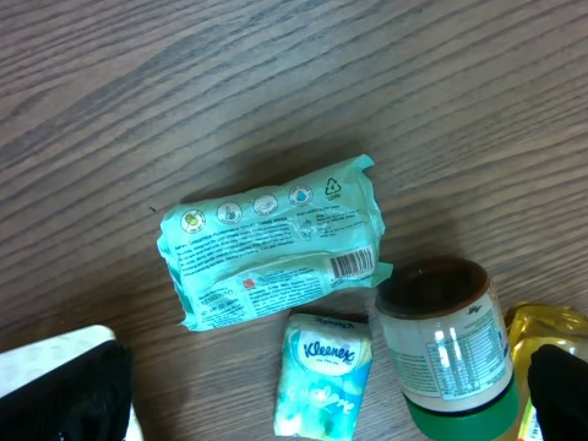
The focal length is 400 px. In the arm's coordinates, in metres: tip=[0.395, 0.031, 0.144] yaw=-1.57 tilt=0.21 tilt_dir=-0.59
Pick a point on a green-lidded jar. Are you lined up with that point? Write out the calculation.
Green-lidded jar: at (437, 301)
Where the gripper would land: (314, 224)
Gap right in the picture ≈ 0.062 m
Gap up in the picture ≈ -0.034 m
Picture right, in the arm's axes = (cos(yaw), sin(yaw)) = (cos(-1.57), sin(-1.57)) = (0.001, -1.000)
Picture up, in the arm's axes = (-sin(yaw), cos(yaw)) = (1.000, 0.001)
Move = gap right × picture right + gap up × picture up = 0.062 × (0.001, -1.000) + (-0.034) × (1.000, 0.001) = (-0.034, -0.062) m
Goal = tip + move = (0.395, 0.031) + (-0.034, -0.062) = (0.361, -0.031) m
Length of the move = √((-0.034)² + (-0.062)²) = 0.071 m
Lined up (within 0.02 m)? 0.071 ≥ 0.02, so no
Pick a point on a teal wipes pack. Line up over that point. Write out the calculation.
Teal wipes pack: at (326, 350)
Where the gripper would land: (314, 224)
Gap right in the picture ≈ 0.006 m
Gap up in the picture ≈ -0.075 m
Picture right, in the arm's axes = (cos(yaw), sin(yaw)) = (cos(-1.57), sin(-1.57)) = (0.001, -1.000)
Picture up, in the arm's axes = (-sin(yaw), cos(yaw)) = (1.000, 0.001)
Move = gap right × picture right + gap up × picture up = 0.006 × (0.001, -1.000) + (-0.075) × (1.000, 0.001) = (-0.075, -0.006) m
Goal = tip + move = (0.395, 0.031) + (-0.075, -0.006) = (0.320, 0.025) m
Length of the move = √((-0.075)² + (-0.006)²) = 0.075 m
Lined up before moving (within 0.02 m)? 0.075 ≥ 0.02, so no
